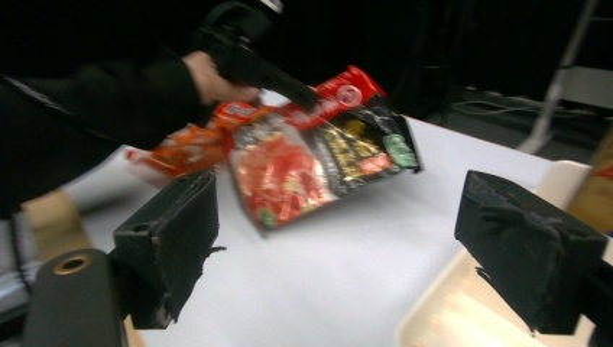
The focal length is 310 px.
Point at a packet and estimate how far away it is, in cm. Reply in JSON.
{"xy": [305, 155], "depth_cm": 36.6}
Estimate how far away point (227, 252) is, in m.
0.34
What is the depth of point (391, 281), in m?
0.29
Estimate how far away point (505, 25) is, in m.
1.80
